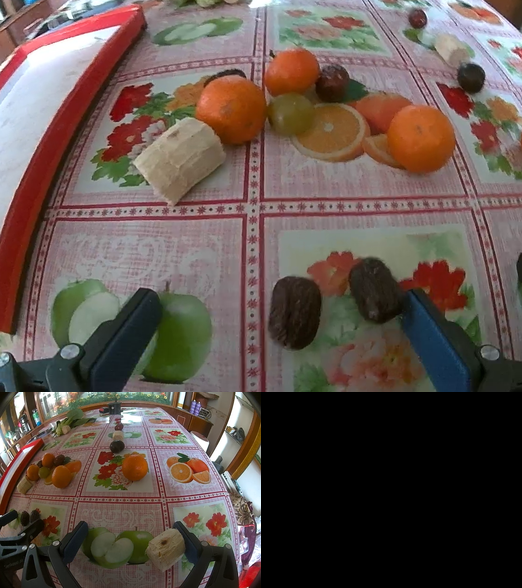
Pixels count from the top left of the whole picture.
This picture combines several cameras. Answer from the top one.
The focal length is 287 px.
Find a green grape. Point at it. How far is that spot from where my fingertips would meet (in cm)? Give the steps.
Where the fingertips would meet: at (279, 281), depth ≈ 13.1 cm
Green grape: at (291, 113), depth ≈ 14.2 cm
Forward = object depth - fingertip depth = 14.2 - 13.1 = 1.1 cm
Right of the fingertips ≈ 0.6 cm
Down from the fingertips ≈ -8.3 cm
Straight-line distance = sqrt(forward^2 + right^2 + down^2) = sqrt(1.1^2 + 0.6^2 + (-8.3)^2) = 8.4 cm
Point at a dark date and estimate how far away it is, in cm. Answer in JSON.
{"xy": [333, 83], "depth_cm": 15.7}
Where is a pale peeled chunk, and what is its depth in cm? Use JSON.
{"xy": [179, 159], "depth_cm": 11.7}
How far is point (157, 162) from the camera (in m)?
0.114
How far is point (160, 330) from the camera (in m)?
0.105
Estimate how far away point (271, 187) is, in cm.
13.8
